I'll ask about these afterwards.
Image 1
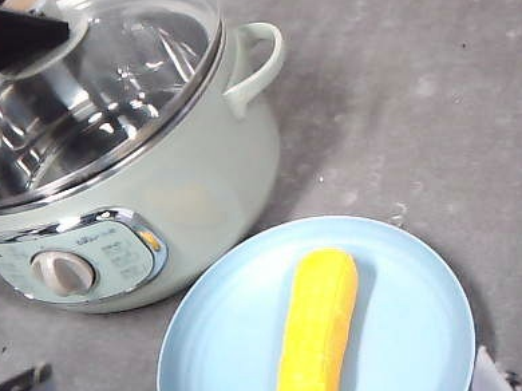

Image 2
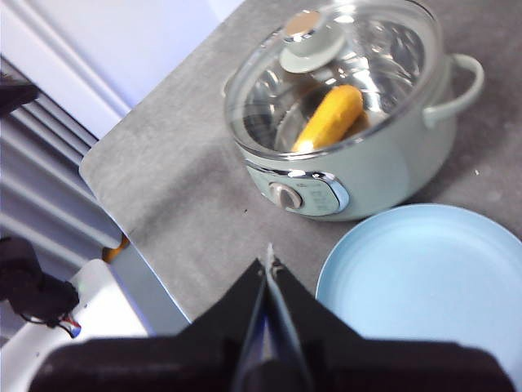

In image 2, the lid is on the right.
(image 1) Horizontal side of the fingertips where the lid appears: left
